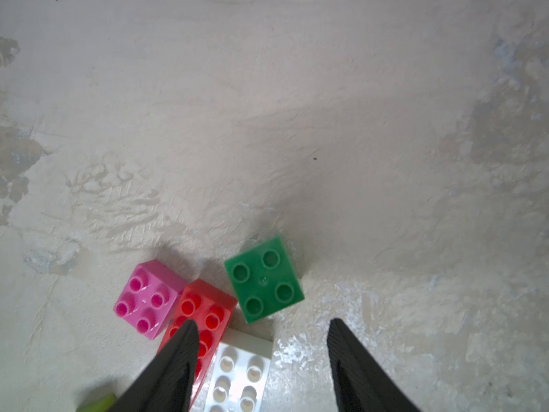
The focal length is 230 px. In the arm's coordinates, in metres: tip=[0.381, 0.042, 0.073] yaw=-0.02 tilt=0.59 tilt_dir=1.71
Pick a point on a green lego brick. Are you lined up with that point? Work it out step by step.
Green lego brick: pixel (260, 271)
Spot straight below the gripper: (268, 318)
Error right in the image ≈ -0.003 m
Error up in the image ≈ 0.022 m
Image right, in the arm's axes = (cos(yaw), sin(yaw)) = (cos(-0.02), sin(-0.02)) = (1.000, -0.020)
Image up, in the arm's axes = (-sin(yaw), cos(yaw)) = (0.020, 1.000)
Move = error right × image right + error up × image up = -0.003 × (1.000, -0.020) + 0.022 × (0.020, 1.000) = (-0.003, 0.022) m
Target = tip + move = (0.381, 0.042) + (-0.003, 0.022) = (0.378, 0.064) m
Length of the move = √((-0.003)² + 0.022²) = 0.022 m
Lined up (within 0.02 m)? 0.022 ≥ 0.02, so no
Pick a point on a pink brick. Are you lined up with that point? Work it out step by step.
Pink brick: pixel (153, 289)
Spot straight below the gripper: (268, 318)
Error right in the image ≈ -0.073 m
Error up in the image ≈ 0.007 m
Image right, in the arm's axes = (cos(yaw), sin(yaw)) = (cos(-0.02), sin(-0.02)) = (1.000, -0.020)
Image up, in the arm's axes = (-sin(yaw), cos(yaw)) = (0.020, 1.000)
Move = error right × image right + error up × image up = -0.073 × (1.000, -0.020) + 0.007 × (0.020, 1.000) = (-0.073, 0.008) m
Target = tip + move = (0.381, 0.042) + (-0.073, 0.008) = (0.308, 0.050) m
Length of the move = √((-0.073)² + 0.008²) = 0.073 m
Lined up (within 0.02 m)? 0.073 ≥ 0.02, so no
